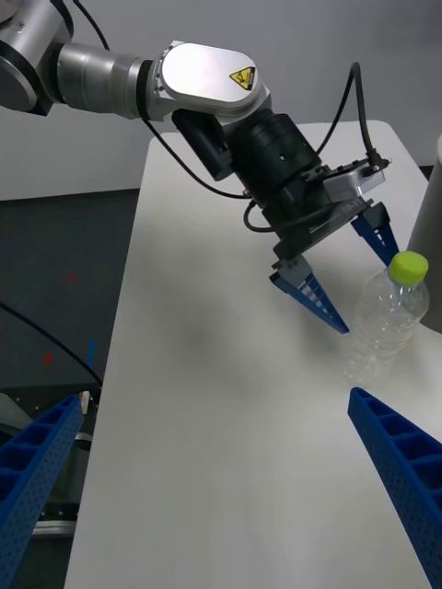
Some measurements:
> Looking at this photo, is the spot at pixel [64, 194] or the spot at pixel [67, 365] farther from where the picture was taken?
spot at pixel [64, 194]
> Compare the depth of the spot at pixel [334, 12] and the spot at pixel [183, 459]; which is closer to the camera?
spot at pixel [183, 459]
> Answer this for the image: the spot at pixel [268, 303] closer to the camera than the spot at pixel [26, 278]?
Yes.
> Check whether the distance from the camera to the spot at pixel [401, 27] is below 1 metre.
No.
